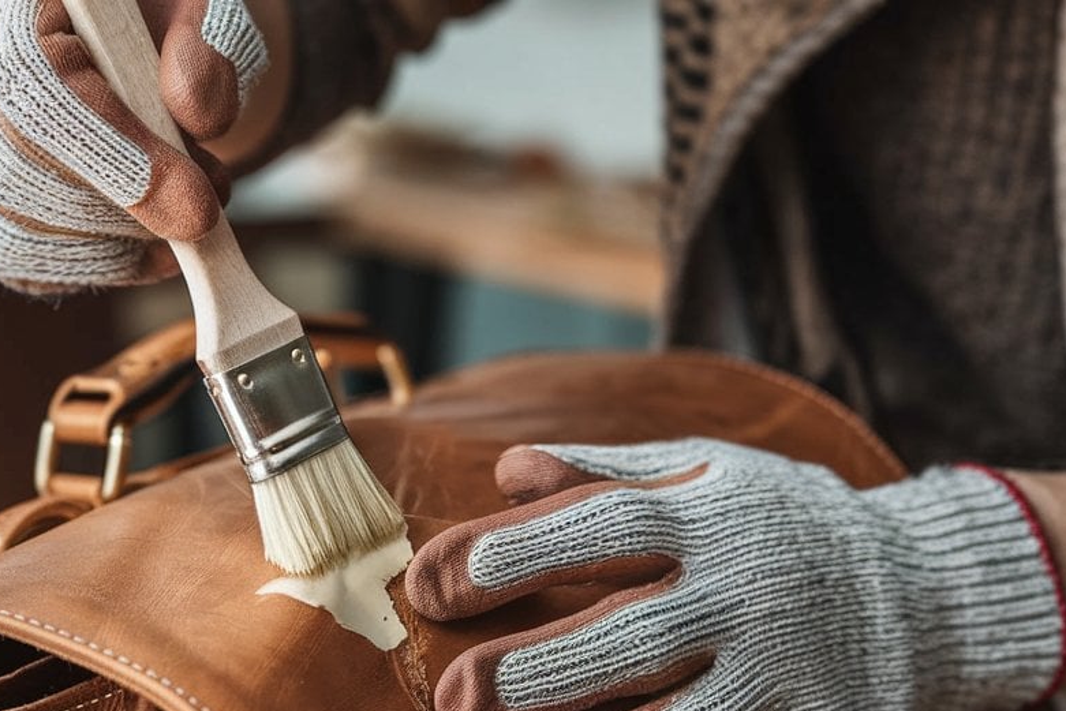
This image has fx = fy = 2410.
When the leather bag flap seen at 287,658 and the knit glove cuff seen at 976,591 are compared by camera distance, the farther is the knit glove cuff.
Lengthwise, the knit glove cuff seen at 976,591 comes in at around 9cm.
